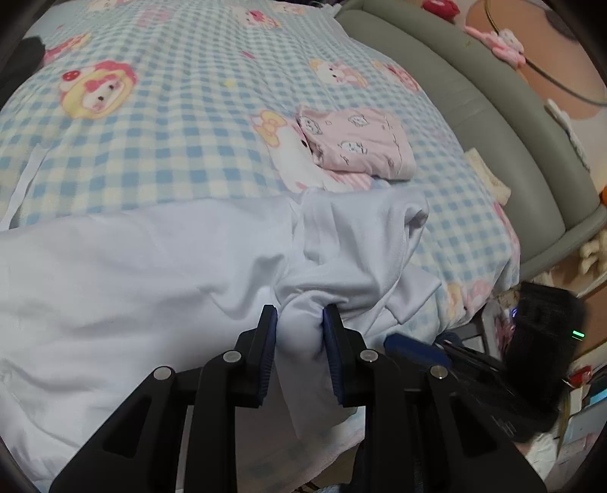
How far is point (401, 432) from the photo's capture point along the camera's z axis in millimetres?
44

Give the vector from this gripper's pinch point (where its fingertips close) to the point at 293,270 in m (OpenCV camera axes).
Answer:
(-0.003, -0.023, 0.014)

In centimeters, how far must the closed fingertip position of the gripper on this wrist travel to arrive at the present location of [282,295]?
1.4

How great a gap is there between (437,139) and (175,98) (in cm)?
51.5

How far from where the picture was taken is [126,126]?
0.153 metres

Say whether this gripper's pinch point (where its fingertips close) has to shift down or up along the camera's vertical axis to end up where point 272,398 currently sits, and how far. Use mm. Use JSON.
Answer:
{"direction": "down", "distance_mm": 50}

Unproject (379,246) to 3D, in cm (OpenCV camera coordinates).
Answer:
(4.2, -0.3, 11.6)

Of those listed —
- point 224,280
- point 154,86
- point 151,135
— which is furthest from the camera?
point 154,86

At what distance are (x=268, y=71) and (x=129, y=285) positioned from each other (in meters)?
0.442

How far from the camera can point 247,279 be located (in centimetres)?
13.5

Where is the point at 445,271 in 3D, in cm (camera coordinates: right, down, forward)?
(21.1, 3.0, 28.8)

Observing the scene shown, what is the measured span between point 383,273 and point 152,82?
0.331m

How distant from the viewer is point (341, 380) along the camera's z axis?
0.232 feet

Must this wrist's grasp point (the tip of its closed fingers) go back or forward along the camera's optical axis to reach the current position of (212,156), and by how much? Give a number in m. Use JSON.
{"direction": "forward", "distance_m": 0.054}

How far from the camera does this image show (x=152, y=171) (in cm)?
15.2

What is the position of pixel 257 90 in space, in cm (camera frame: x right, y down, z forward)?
(-6.3, -25.0, 29.7)

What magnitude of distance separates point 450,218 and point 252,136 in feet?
1.024

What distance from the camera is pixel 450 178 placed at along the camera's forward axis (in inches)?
13.06

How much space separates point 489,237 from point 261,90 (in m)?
0.439

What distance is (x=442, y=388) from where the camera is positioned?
0.057 metres

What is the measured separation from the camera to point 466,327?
45.5 centimetres

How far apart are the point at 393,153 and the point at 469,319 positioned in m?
0.302

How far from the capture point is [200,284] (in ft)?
0.410

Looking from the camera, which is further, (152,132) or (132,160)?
(152,132)

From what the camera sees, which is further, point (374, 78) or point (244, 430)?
point (374, 78)

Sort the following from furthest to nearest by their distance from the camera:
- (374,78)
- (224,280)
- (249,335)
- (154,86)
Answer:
(374,78)
(154,86)
(224,280)
(249,335)

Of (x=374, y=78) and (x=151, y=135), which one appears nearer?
(x=151, y=135)
